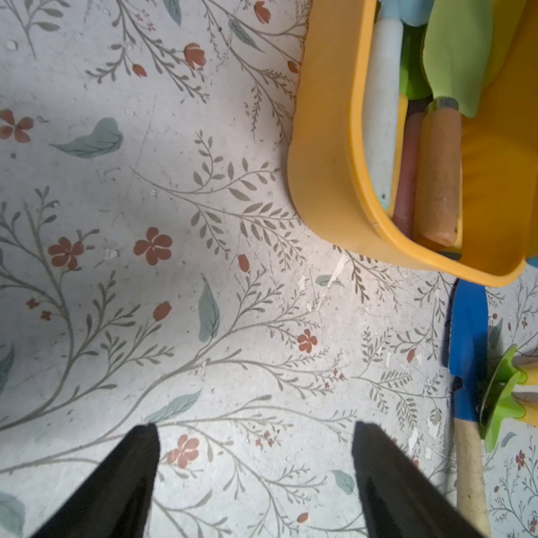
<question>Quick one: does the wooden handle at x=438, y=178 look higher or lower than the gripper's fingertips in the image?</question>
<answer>higher</answer>
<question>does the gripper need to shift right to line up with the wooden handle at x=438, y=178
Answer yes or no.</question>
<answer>yes</answer>
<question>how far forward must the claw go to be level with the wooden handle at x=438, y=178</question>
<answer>11.4 centimetres</answer>
